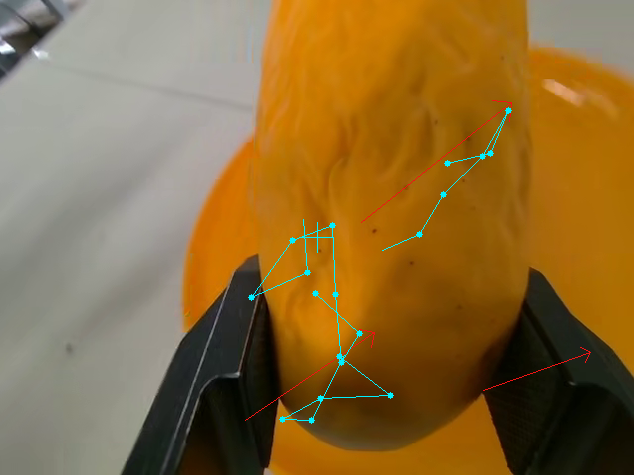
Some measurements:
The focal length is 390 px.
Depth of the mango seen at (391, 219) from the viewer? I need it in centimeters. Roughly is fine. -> 6 cm
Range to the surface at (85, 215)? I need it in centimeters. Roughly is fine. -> 30 cm
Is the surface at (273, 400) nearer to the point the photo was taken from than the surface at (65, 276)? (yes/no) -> Yes
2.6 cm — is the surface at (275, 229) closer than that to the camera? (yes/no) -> No
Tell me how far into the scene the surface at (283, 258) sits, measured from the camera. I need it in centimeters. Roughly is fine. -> 6 cm
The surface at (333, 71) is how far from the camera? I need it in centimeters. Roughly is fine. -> 6 cm
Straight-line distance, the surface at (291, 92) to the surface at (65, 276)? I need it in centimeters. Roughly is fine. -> 28 cm
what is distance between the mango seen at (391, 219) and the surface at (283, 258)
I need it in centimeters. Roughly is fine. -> 2 cm
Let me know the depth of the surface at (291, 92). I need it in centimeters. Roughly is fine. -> 6 cm
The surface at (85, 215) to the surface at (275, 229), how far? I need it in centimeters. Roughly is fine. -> 29 cm
